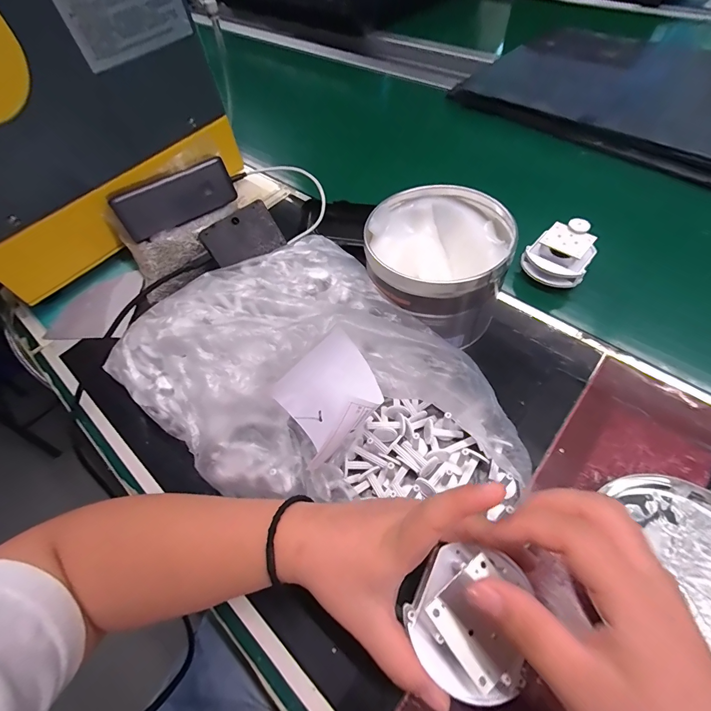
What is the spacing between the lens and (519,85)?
0.61m

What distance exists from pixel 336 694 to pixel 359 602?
9.1 cm

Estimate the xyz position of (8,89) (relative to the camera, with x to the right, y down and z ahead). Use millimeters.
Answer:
(-438, -336, 461)

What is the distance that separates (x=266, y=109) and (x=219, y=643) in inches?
46.72

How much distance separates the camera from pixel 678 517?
10.55 inches

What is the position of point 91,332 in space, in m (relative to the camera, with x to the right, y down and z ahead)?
(-0.302, -0.026, 0.417)

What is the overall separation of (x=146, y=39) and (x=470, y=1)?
108.4 cm

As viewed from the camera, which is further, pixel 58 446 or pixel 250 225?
pixel 58 446

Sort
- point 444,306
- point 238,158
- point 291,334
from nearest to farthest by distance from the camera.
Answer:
point 291,334
point 444,306
point 238,158

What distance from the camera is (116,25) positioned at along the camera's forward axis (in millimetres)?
348

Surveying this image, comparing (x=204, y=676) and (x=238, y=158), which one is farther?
(x=238, y=158)

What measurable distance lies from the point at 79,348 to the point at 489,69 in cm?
79.5

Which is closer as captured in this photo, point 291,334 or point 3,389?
point 291,334

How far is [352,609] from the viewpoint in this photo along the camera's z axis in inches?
7.73

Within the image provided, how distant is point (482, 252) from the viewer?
34.3 centimetres

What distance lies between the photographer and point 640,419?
309 mm

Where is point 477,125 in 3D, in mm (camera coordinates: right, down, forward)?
(232, -437, 694)

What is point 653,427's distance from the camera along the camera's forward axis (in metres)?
0.30

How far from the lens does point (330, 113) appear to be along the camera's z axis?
1.06m

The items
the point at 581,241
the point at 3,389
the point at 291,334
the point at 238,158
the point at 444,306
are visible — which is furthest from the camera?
the point at 3,389

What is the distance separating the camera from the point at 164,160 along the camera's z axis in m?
0.43

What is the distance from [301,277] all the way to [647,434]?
0.33 metres

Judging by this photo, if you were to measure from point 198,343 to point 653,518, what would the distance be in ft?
1.22
